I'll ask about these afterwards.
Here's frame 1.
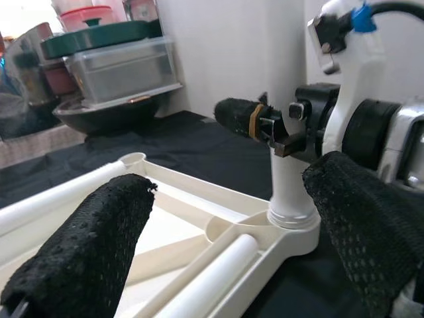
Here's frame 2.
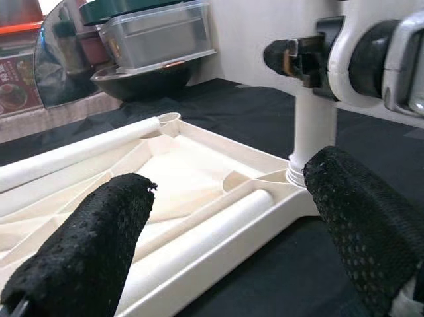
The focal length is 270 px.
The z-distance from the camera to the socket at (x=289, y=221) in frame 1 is 26.0 centimeters.
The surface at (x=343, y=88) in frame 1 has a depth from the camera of 16.6 centimeters.
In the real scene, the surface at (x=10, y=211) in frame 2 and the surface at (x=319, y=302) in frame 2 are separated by 36.6 centimeters, point to point.
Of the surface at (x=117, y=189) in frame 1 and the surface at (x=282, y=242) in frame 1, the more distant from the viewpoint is the surface at (x=282, y=242) in frame 1.
